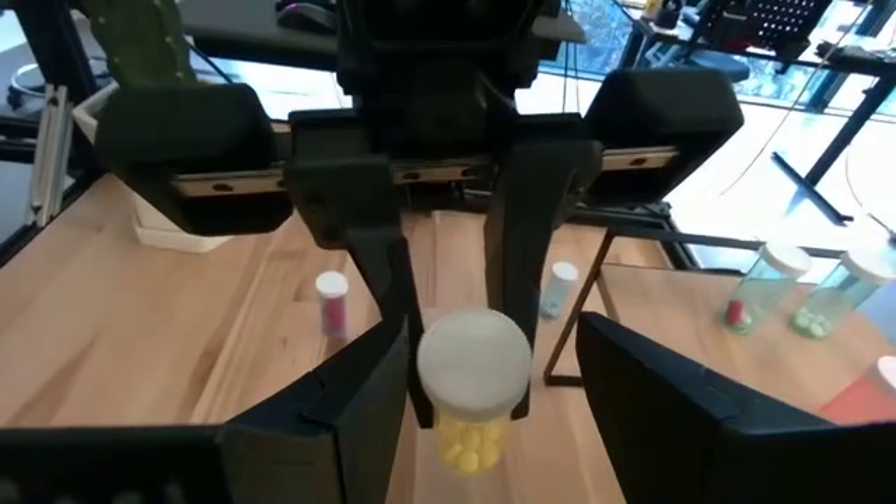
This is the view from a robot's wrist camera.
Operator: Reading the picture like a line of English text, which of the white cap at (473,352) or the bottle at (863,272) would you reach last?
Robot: the bottle
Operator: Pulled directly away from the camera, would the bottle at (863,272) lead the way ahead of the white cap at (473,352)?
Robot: yes
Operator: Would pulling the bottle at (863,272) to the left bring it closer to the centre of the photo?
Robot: yes
